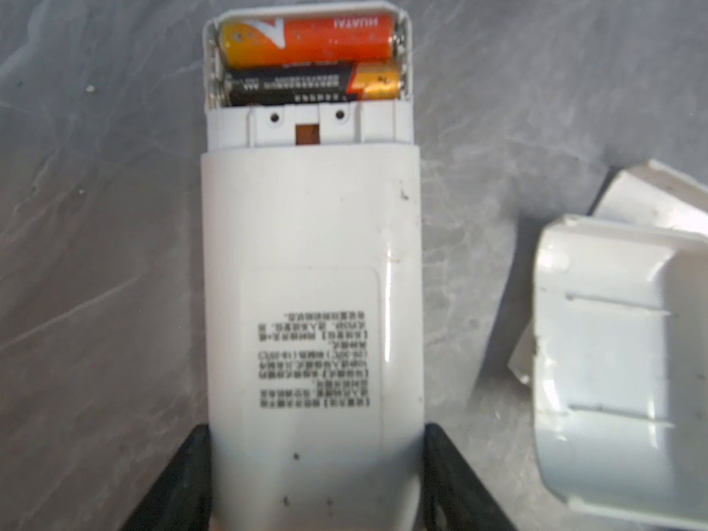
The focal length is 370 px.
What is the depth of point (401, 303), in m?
0.085
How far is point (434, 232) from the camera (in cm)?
9.9
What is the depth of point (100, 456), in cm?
11.5
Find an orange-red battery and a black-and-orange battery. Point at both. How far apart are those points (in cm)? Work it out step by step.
Orange-red battery: at (271, 42), depth ≈ 8.9 cm
Black-and-orange battery: at (355, 80), depth ≈ 8.9 cm
Gap across the image ≈ 2.2 cm
Depth gap = 8.9 − 8.9 = 0.0 cm
Distance = √(gap across the image² + depth gap²) = √(2.2² + 0.0²) = 2.2 cm
